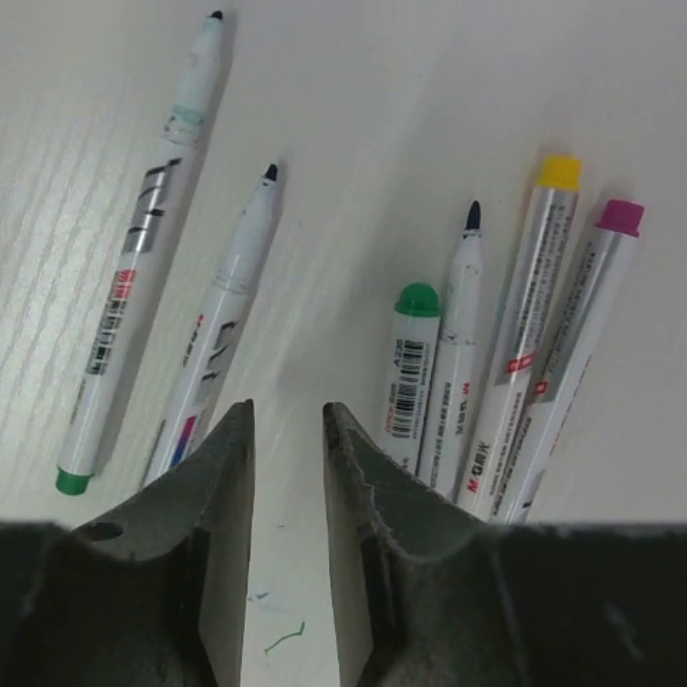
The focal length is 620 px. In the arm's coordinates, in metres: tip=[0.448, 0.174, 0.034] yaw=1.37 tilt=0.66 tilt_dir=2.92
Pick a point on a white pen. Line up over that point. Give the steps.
White pen: at (223, 311)
Spot straight below the gripper: (287, 388)
Error right in the image ≈ -0.017 m
Error up in the image ≈ 0.022 m
Image right, in the arm's axes = (cos(yaw), sin(yaw)) = (cos(1.37), sin(1.37)) = (0.199, 0.980)
Image up, in the arm's axes = (-sin(yaw), cos(yaw)) = (-0.980, 0.199)
Move = error right × image right + error up × image up = -0.017 × (0.199, 0.980) + 0.022 × (-0.980, 0.199) = (-0.025, -0.012) m
Target = tip + move = (0.448, 0.174) + (-0.025, -0.012) = (0.423, 0.162) m
Distance to move = √((-0.025)² + (-0.012)²) = 0.028 m
Lined up already (within 0.02 m)? 0.028 ≥ 0.02, so no
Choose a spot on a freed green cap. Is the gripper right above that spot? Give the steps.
Freed green cap: at (417, 304)
Spot straight below the gripper: (287, 388)
Error right in the image ≈ 0.034 m
Error up in the image ≈ 0.024 m
Image right, in the arm's axes = (cos(yaw), sin(yaw)) = (cos(1.37), sin(1.37)) = (0.199, 0.980)
Image up, in the arm's axes = (-sin(yaw), cos(yaw)) = (-0.980, 0.199)
Move = error right × image right + error up × image up = 0.034 × (0.199, 0.980) + 0.024 × (-0.980, 0.199) = (-0.017, 0.038) m
Target = tip + move = (0.448, 0.174) + (-0.017, 0.038) = (0.431, 0.212) m
Distance to move = √((-0.017)² + 0.038²) = 0.042 m
Lined up (within 0.02 m)? 0.042 ≥ 0.02, so no
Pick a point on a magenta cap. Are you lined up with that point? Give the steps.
Magenta cap: at (620, 221)
Spot straight below the gripper: (287, 388)
Error right in the image ≈ 0.082 m
Error up in the image ≈ 0.046 m
Image right, in the arm's axes = (cos(yaw), sin(yaw)) = (cos(1.37), sin(1.37)) = (0.199, 0.980)
Image up, in the arm's axes = (-sin(yaw), cos(yaw)) = (-0.980, 0.199)
Move = error right × image right + error up × image up = 0.082 × (0.199, 0.980) + 0.046 × (-0.980, 0.199) = (-0.029, 0.090) m
Target = tip + move = (0.448, 0.174) + (-0.029, 0.090) = (0.419, 0.264) m
Distance to move = √((-0.029)² + 0.090²) = 0.095 m
Lined up (within 0.02 m)? 0.095 ≥ 0.02, so no
